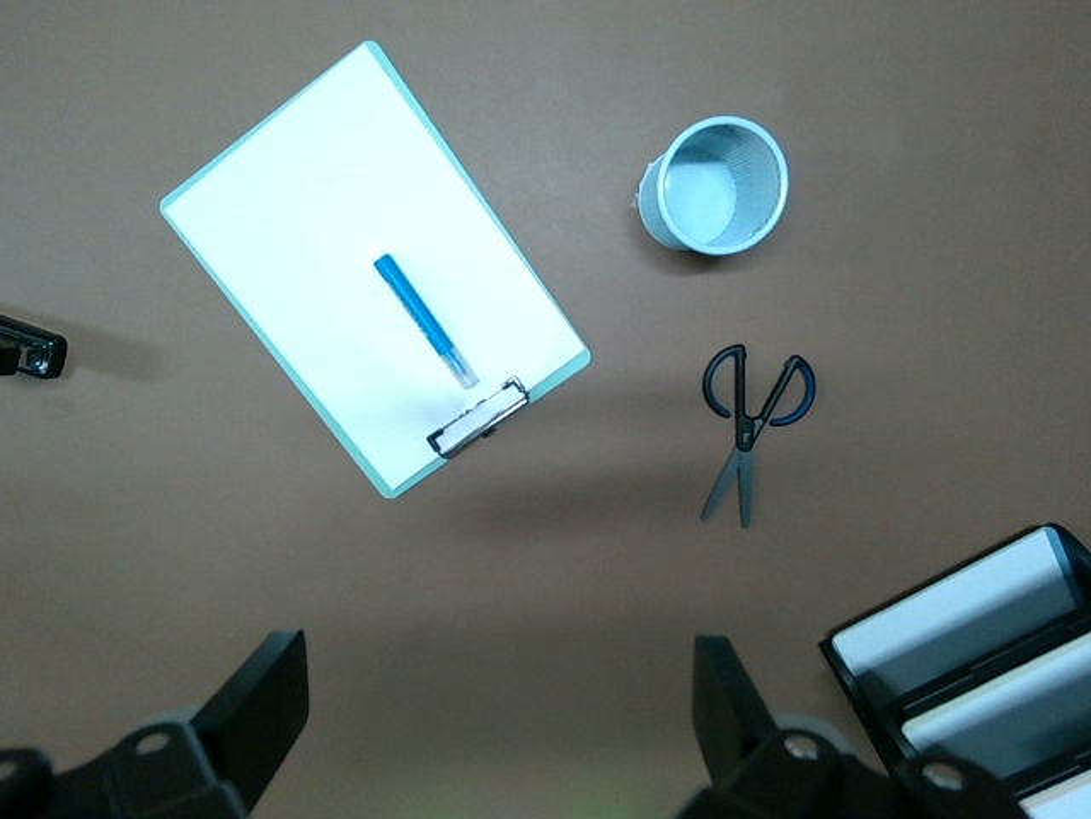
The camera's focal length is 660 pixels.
1. Let's figure out how wide the clipboard at (346, 178) is. Answer in cm. Just the number.
30.9
2. Find the depth of the blue marker at (387, 268). Answer in cm. Just the number.
53.3
